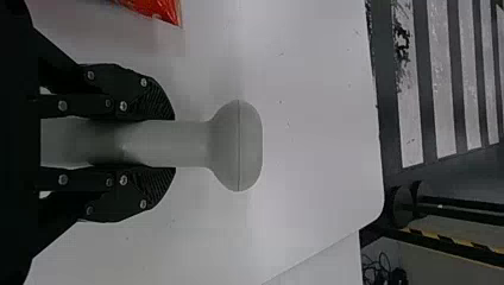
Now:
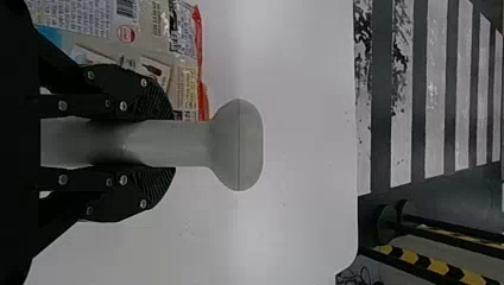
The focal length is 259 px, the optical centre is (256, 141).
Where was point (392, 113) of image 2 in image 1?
[398, 90]
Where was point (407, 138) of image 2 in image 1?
[415, 116]
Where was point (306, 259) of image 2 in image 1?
[324, 205]
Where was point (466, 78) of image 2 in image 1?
[471, 54]
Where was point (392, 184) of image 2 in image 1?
[404, 164]
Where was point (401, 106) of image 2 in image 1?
[406, 82]
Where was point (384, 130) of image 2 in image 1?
[391, 107]
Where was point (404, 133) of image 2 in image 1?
[412, 111]
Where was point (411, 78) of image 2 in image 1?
[415, 54]
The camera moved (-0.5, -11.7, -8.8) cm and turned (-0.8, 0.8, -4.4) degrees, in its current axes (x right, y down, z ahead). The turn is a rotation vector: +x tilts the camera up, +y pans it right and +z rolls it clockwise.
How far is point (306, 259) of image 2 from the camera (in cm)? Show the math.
Same point in image 1: (324, 205)
Lens distortion: small
Corrected for the turn = (324, 205) rotated by (0.8, -0.8, 4.4) degrees = (315, 206)
Disparity in y = 206 - 259 = -53 px
Pixels from centre = 206 - 141 = 65 px
Depth = (focal length * move down - pixels from centre * move ahead) / disparity = (259 * (-11.7) - 65 * (-8.8)) / (-53) = (-3030.3 - (-572)) / (-53) = -2458.3 / (-53) = 46.4 cm
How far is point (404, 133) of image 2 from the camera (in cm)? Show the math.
Same point in image 1: (412, 111)
Lens distortion: small
Corrected for the turn = (412, 111) rotated by (0.8, -0.8, 4.4) degrees = (409, 119)
Disparity in y = 119 - 133 = -14 px
Pixels from centre = 119 - 141 = -22 px
Depth = (focal length * move down - pixels from centre * move ahead) / disparity = (259 * (-11.7) - (-22) * (-8.8)) / (-14) = (-3030.3 - 193.6) / (-14) = -3223.9 / (-14) = 230.3 cm
